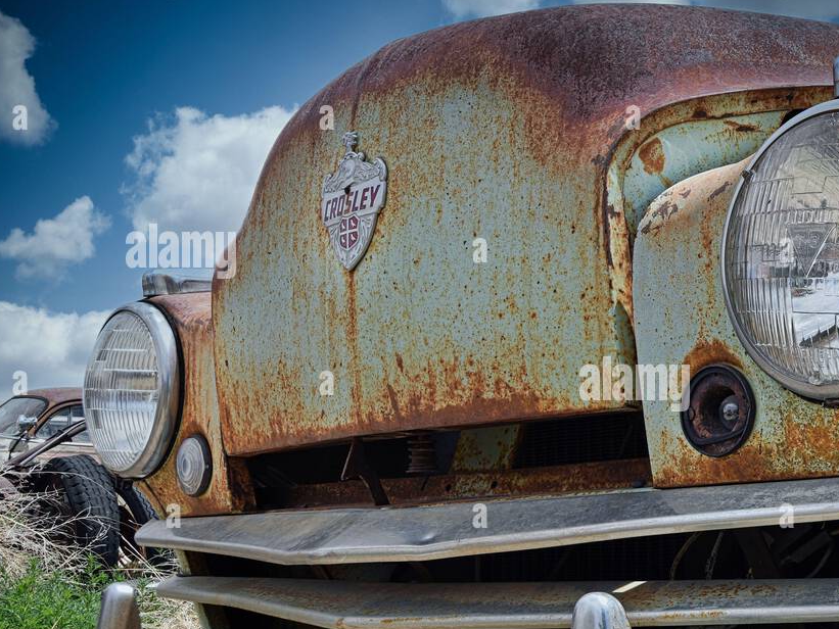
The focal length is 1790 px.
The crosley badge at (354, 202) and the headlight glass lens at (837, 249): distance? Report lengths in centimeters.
48.7 centimeters or so.
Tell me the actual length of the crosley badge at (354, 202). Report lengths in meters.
Roughly 0.110 meters at its longest.
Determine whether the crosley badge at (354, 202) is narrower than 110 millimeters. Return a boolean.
True
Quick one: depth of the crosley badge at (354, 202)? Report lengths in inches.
The camera is 57.4 inches from the crosley badge at (354, 202).
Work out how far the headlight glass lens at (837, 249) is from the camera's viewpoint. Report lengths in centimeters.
Its depth is about 113.4 centimeters.
